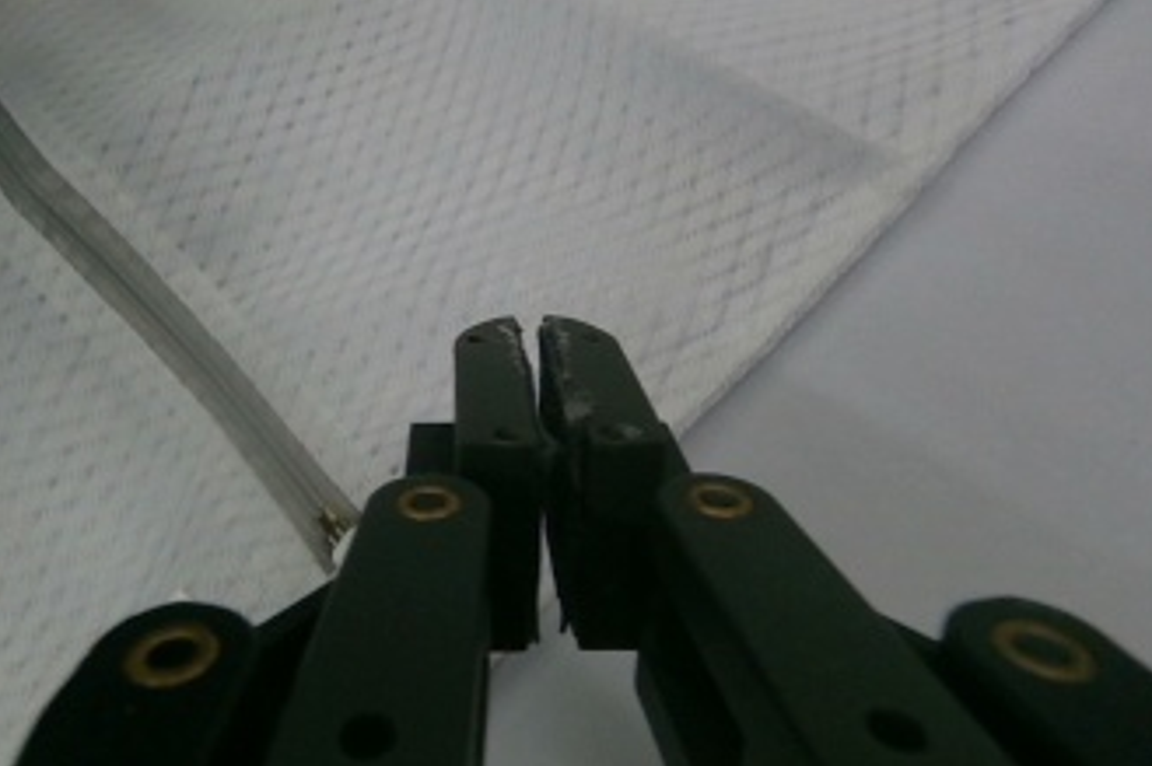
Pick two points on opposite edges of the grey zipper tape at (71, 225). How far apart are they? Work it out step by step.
Real size ≈ 1.4 cm
Edges: (114, 307), (156, 270)
Size in the image = √((156 − 114)² + (307 − 270)²) = 56 px
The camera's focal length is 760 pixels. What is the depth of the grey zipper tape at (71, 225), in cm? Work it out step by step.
Distance from the camera = focal length × real size ÷ size in the image = 760 × 1.4 ÷ 56 = 19.0 cm
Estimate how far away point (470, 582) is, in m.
0.061
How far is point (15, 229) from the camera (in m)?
0.214
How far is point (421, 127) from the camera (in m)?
0.195
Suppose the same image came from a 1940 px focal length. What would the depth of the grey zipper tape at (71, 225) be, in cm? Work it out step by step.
Distance from the camera = focal length × real size ÷ size in the image = 1940 × 1.4 ÷ 56 = 48.5 cm
